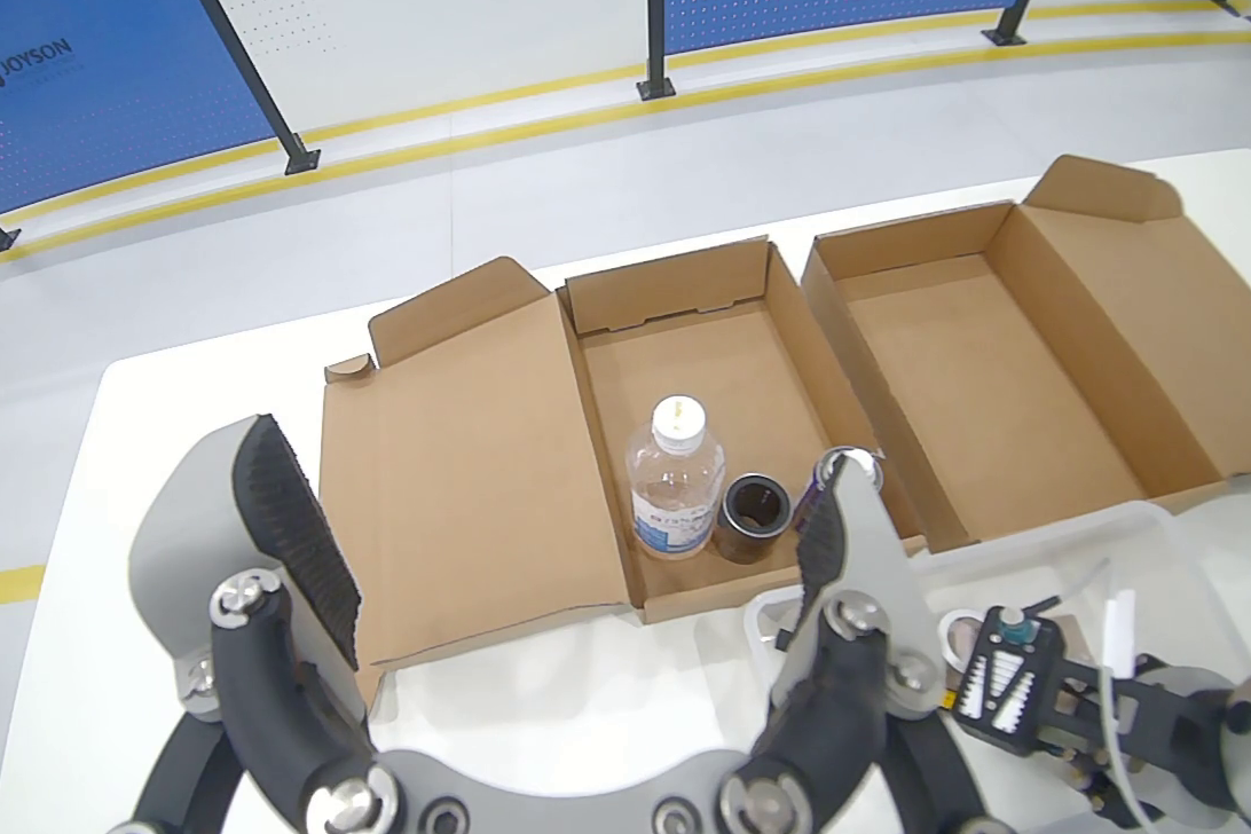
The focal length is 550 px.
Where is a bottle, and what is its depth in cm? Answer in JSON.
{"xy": [677, 461], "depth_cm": 33.3}
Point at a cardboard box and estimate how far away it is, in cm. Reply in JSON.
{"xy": [473, 457], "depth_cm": 48.2}
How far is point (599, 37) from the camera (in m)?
2.043
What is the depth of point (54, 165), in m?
2.085
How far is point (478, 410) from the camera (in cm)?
50.3
